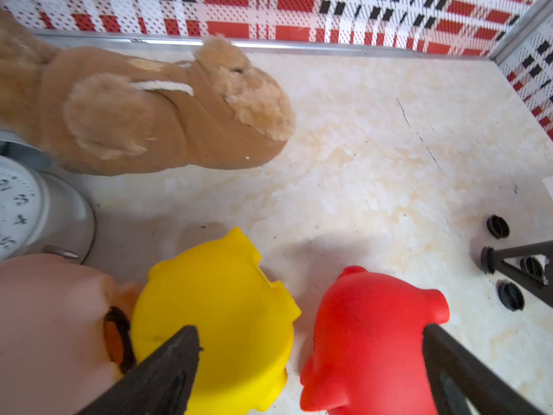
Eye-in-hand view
Tell the distance of the fingers tips to the pale pink piggy bank at [34, 315]. Answer in inches. 5.7 inches
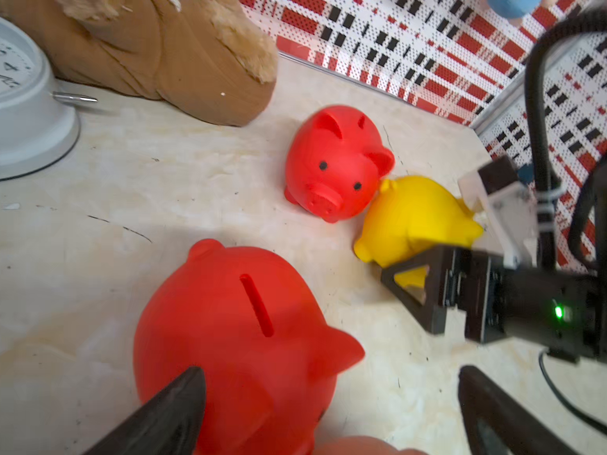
Tell the distance of the fingers tips to the yellow piggy bank at [414, 215]. Answer in inches. 7.9 inches
